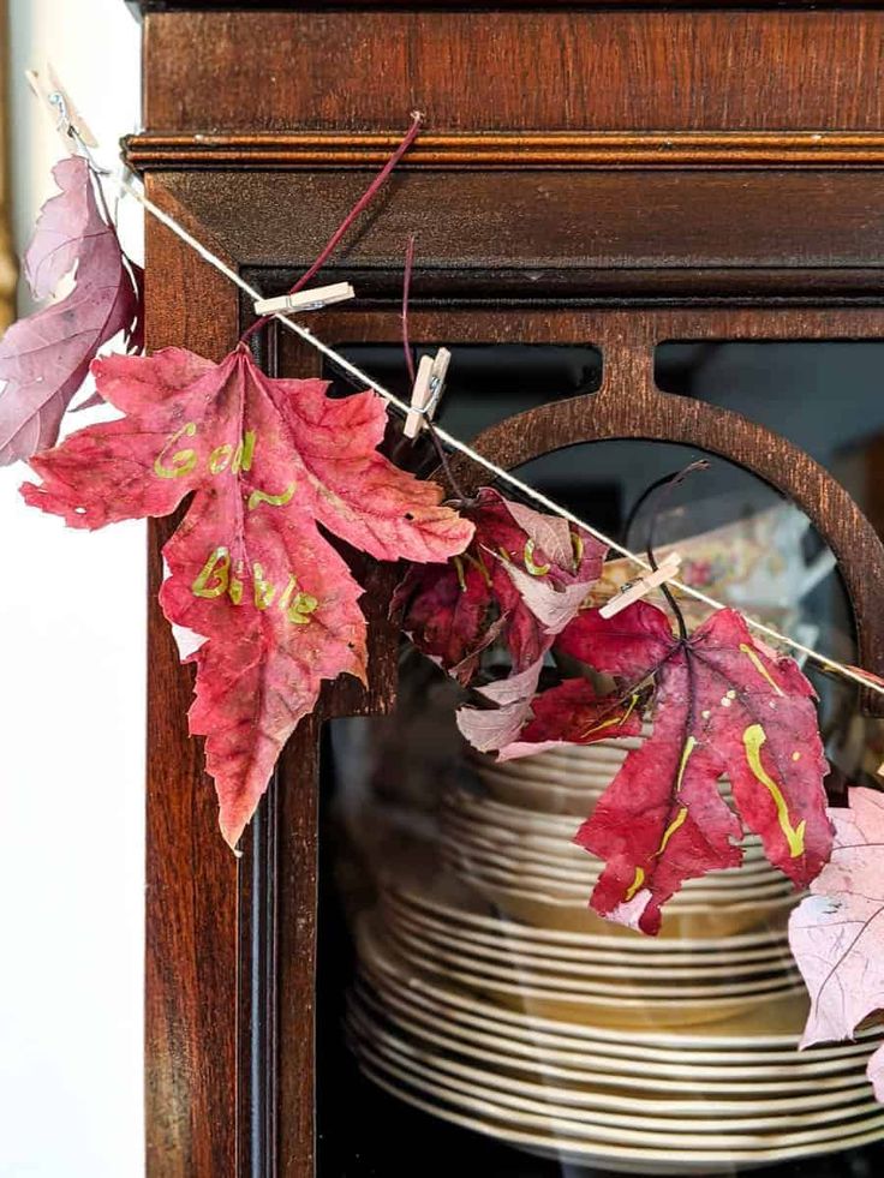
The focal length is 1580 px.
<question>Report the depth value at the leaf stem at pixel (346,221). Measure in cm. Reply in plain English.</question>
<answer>The camera sees the leaf stem at pixel (346,221) at a depth of 39.7 centimeters.</answer>
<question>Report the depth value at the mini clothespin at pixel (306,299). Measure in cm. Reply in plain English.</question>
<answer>The camera sees the mini clothespin at pixel (306,299) at a depth of 38.4 centimeters.</answer>
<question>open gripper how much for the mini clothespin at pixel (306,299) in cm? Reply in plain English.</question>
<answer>The mini clothespin at pixel (306,299) has a width of 0.5 centimeters.</answer>
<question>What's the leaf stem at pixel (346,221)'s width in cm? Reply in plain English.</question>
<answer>The width of the leaf stem at pixel (346,221) is 0.2 centimeters.</answer>
